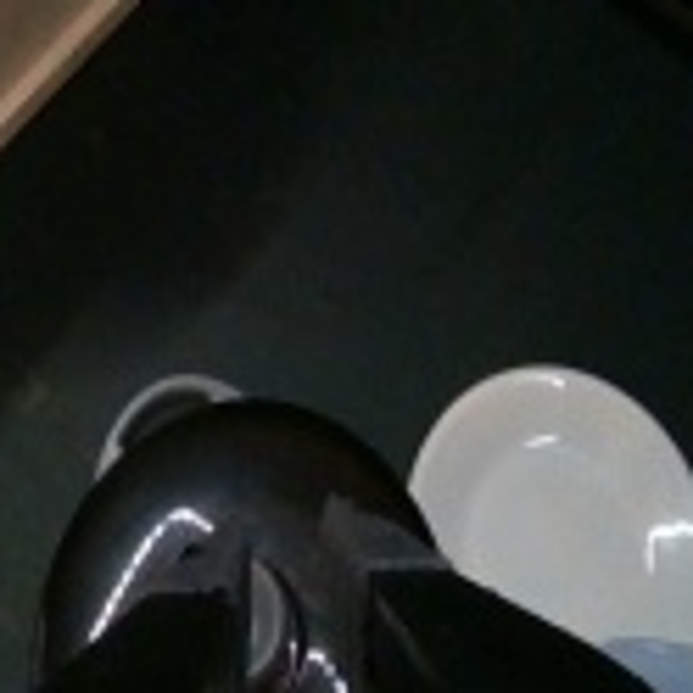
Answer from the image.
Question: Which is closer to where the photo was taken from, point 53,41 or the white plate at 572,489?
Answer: That's the white plate at 572,489.

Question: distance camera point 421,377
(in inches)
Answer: Somewhere near 11.9 inches.

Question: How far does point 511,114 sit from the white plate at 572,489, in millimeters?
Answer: Roughly 119 millimeters in a straight line.

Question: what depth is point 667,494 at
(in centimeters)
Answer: It's 28.0 centimeters away.

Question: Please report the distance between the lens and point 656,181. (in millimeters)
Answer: 335 millimeters.

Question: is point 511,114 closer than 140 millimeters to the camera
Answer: no

